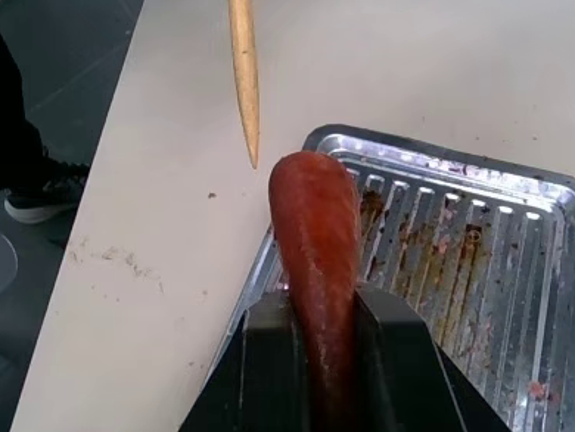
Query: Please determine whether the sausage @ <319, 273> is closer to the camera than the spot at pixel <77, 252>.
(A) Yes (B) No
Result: A
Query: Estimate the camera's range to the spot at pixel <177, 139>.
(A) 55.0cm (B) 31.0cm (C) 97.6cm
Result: B
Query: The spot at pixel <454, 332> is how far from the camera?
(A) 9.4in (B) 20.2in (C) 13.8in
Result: A
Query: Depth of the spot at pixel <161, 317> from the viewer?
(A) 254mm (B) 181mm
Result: A
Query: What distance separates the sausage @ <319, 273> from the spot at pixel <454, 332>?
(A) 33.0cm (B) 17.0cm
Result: B
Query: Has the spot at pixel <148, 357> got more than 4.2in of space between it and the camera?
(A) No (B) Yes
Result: B
